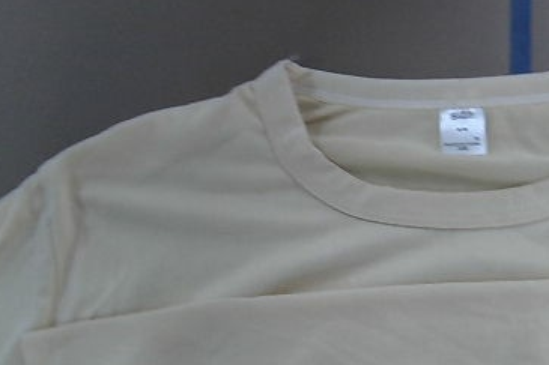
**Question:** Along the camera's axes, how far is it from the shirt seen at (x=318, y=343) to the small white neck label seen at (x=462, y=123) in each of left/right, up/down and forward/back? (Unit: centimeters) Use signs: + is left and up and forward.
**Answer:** [-6.8, +10.2, +1.7]

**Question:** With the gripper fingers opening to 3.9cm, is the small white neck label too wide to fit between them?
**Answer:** No

